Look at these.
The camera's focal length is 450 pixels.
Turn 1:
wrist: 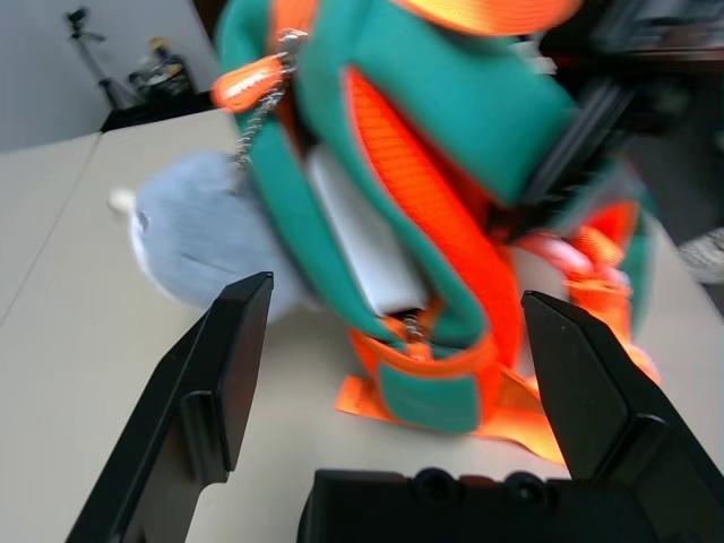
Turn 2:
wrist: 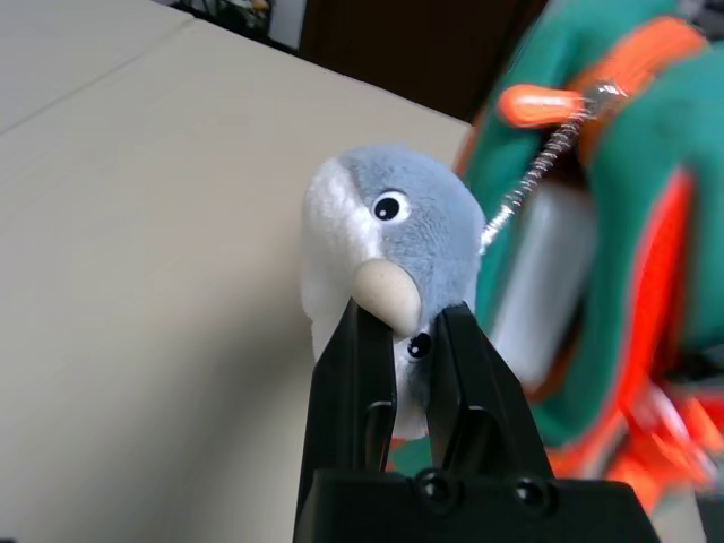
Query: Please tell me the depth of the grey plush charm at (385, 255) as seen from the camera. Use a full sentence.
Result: The grey plush charm at (385, 255) has a depth from the camera of 4.4 inches.
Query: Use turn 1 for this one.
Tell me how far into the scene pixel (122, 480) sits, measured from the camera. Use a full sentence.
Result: The depth of pixel (122, 480) is 2.5 inches.
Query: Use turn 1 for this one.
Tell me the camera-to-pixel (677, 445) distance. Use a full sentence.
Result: Along the camera's viewing axis, pixel (677, 445) is 2.8 inches out.
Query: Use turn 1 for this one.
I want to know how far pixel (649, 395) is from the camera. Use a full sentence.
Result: Pixel (649, 395) has a depth from the camera of 3.1 inches.
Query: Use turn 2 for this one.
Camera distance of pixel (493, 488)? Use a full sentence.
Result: In camera coordinates, pixel (493, 488) has a depth of 2.4 inches.
